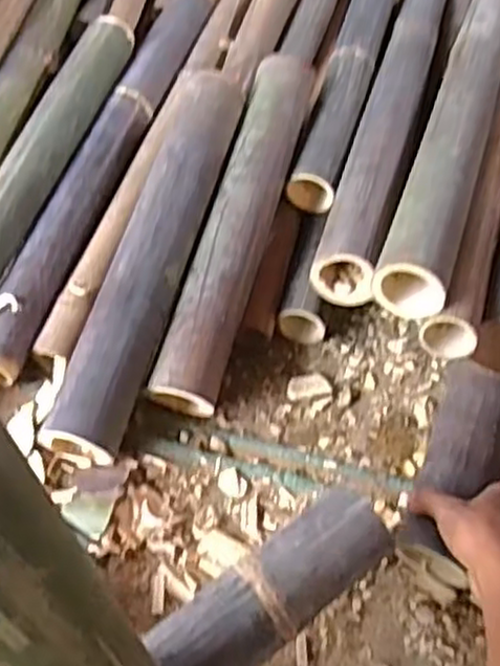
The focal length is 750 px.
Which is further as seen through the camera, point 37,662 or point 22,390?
point 22,390

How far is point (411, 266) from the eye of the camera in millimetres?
713

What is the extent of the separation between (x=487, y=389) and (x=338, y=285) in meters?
0.199

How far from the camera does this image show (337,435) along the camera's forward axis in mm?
818

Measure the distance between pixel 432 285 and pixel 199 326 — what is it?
0.240m

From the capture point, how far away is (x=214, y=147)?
0.880 meters

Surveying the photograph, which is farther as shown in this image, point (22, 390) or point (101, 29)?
point (101, 29)

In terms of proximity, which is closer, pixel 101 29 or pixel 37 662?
pixel 37 662

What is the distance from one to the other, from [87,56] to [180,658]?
0.735 meters

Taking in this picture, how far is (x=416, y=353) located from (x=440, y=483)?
8.84 inches

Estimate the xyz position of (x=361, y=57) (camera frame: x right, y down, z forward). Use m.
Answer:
(0.150, -0.374, 1.006)

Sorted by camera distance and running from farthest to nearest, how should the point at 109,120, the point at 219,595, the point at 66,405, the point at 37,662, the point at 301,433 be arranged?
the point at 109,120, the point at 301,433, the point at 66,405, the point at 219,595, the point at 37,662

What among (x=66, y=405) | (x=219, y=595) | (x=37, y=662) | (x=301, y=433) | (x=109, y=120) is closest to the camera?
(x=37, y=662)

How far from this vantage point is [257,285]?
0.863 m

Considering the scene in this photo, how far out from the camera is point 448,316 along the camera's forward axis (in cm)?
74.3

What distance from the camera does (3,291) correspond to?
0.808m

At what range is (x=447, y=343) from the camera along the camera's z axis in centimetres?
77.6

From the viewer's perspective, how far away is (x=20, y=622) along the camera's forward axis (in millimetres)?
307

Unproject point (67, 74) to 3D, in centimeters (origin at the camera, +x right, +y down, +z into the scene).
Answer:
(-23.0, -32.6, 94.8)

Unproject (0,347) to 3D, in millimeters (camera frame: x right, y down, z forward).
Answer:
(-257, 14, 783)

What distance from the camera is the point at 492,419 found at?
2.383ft

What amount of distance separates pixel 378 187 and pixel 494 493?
0.370m

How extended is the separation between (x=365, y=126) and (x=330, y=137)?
0.178 ft
